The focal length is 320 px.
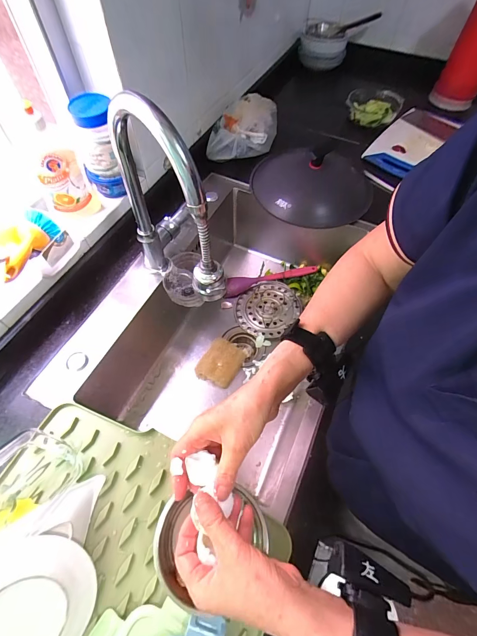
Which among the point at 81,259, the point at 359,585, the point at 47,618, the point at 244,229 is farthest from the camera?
the point at 244,229

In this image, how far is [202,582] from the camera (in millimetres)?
294

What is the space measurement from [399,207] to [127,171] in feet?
1.215

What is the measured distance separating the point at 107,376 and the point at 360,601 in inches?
24.05

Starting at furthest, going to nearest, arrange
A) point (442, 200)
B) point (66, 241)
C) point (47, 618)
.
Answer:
point (66, 241) > point (47, 618) > point (442, 200)

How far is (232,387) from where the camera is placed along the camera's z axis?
2.390 feet

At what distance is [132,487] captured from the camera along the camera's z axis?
1.454 feet

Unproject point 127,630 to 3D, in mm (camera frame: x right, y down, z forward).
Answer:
(-124, 349, 355)

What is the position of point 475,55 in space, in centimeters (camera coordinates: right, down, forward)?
(63.6, -70.3, 85.2)

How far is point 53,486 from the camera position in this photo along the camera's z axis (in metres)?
0.433

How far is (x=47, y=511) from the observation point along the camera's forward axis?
0.388 metres

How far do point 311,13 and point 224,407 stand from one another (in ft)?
4.805

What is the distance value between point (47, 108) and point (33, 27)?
0.591 ft

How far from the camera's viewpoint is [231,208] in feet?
2.778

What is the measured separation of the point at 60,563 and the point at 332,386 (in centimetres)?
36.8

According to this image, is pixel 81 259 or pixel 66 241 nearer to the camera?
pixel 66 241

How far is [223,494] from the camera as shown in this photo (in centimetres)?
33.4

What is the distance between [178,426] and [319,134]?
33.56 inches

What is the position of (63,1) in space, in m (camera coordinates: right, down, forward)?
(-0.259, -0.468, 0.470)

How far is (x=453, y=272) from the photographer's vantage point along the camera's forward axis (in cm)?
24.0

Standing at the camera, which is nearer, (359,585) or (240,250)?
(359,585)

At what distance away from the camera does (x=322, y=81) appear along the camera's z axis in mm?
1024

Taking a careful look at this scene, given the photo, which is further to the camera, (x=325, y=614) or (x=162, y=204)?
(x=162, y=204)
